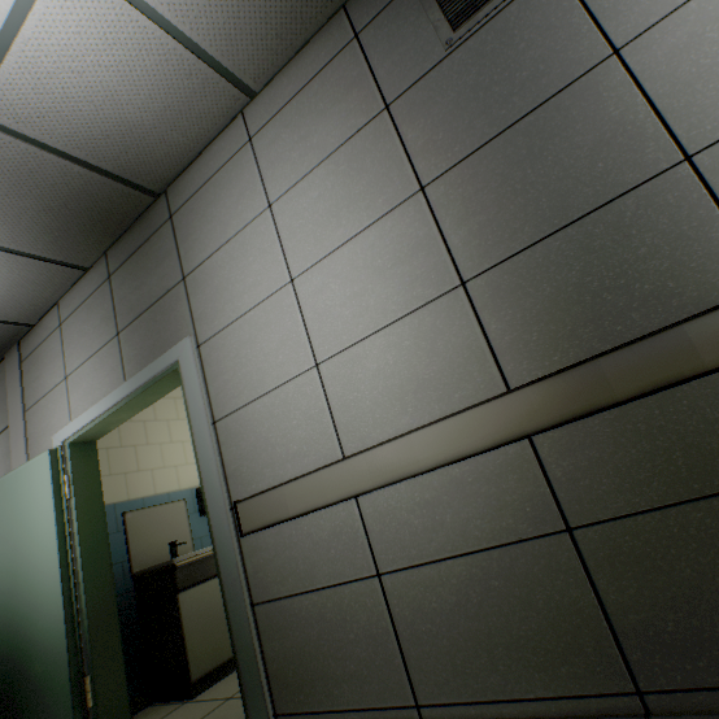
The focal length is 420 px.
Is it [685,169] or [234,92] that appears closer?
[685,169]

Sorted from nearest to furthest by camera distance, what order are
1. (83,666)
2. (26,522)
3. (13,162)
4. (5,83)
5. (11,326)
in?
(5,83), (13,162), (83,666), (26,522), (11,326)

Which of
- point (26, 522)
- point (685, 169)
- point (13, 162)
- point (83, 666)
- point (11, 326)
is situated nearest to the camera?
point (685, 169)

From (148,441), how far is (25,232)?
7.10ft

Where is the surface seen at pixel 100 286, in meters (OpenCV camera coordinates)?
(-2.00, -0.57, 3.35)

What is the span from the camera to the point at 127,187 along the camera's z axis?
9.25 ft

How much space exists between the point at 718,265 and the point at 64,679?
427 cm

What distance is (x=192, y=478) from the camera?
4.49 metres

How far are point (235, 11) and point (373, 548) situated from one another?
8.54 ft

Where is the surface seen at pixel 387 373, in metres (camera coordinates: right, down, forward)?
(0.13, 0.06, 1.83)

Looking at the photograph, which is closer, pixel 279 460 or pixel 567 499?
pixel 567 499

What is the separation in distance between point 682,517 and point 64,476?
3.87m

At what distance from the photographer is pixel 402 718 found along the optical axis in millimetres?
1656

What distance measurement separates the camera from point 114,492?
12.6ft

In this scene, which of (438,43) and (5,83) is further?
(5,83)

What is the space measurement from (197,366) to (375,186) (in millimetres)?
1475

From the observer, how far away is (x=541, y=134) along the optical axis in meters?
1.54

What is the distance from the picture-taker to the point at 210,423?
8.02 feet

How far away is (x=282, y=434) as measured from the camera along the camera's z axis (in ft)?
7.05

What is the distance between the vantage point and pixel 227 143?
8.56ft

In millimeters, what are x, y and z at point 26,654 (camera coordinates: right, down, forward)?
(-2392, 2133, 3149)

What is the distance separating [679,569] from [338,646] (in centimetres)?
140

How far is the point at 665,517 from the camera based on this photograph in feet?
4.04
